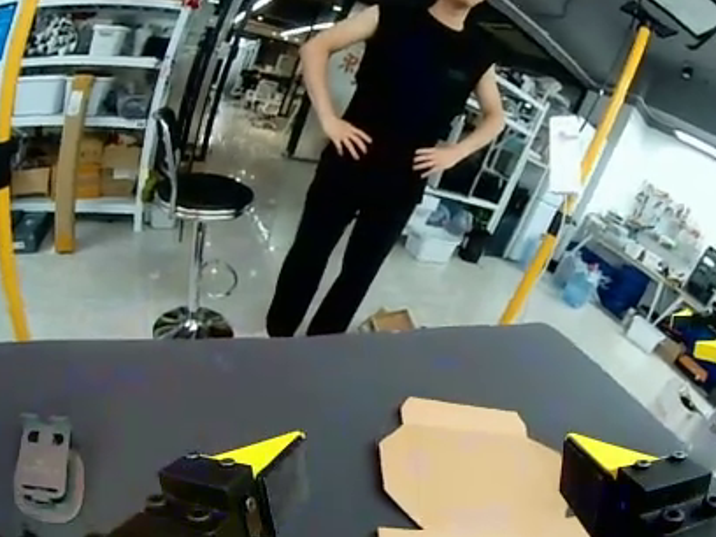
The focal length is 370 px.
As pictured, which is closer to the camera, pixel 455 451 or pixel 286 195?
pixel 455 451

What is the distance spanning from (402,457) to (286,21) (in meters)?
6.302

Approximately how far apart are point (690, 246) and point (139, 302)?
209.55 inches

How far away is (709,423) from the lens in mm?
1277

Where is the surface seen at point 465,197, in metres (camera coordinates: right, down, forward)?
(0.976, -0.673, 3.292)

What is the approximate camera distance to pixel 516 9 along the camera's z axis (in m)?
2.867

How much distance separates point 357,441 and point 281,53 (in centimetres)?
608.1

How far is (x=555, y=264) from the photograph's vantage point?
419.0cm

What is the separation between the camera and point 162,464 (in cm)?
27.3

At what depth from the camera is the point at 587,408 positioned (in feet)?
1.723

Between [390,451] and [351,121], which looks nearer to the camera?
[390,451]

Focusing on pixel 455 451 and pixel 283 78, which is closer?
pixel 455 451

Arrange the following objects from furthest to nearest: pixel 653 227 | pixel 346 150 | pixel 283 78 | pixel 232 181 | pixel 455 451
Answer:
pixel 283 78
pixel 653 227
pixel 232 181
pixel 346 150
pixel 455 451

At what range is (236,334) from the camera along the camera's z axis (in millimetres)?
1640

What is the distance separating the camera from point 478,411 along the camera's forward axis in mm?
455

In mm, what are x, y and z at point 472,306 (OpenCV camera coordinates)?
(849, 276, 2648)

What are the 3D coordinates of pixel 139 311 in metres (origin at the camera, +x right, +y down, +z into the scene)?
(-1.053, 0.168, 1.539)

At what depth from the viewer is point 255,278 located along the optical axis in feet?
6.945

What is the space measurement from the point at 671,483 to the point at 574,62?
5.023 metres

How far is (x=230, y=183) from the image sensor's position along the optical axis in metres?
1.351

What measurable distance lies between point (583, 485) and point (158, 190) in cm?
137.5

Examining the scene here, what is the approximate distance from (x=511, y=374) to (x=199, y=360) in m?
0.481

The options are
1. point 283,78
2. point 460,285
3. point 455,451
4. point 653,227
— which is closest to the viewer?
point 455,451
